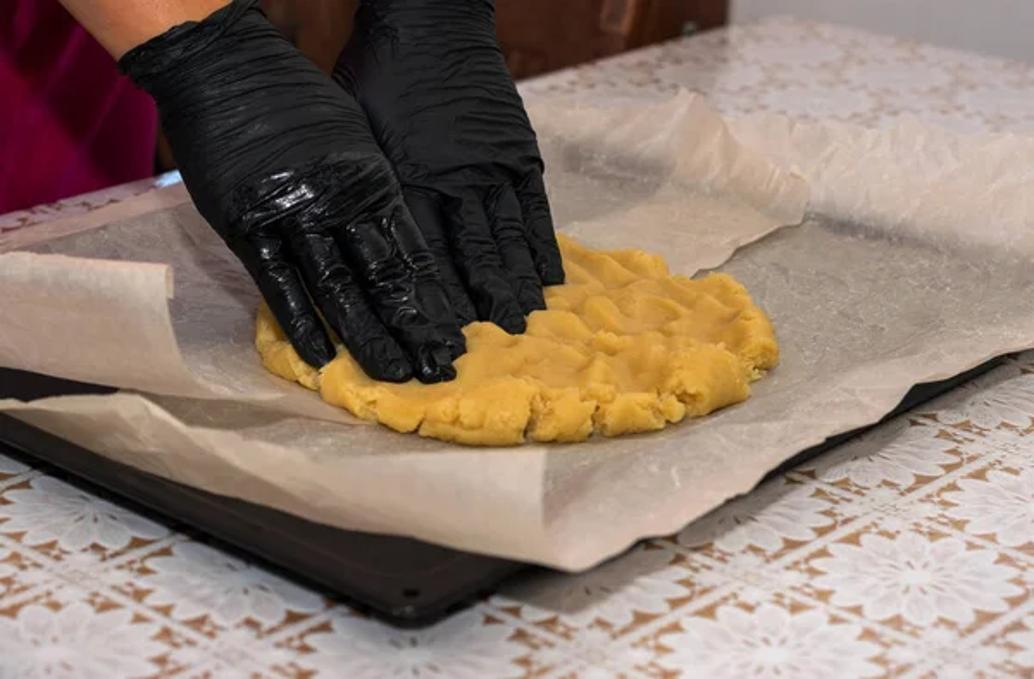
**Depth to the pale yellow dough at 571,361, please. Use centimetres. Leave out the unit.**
103.8

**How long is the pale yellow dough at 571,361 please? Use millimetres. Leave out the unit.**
240

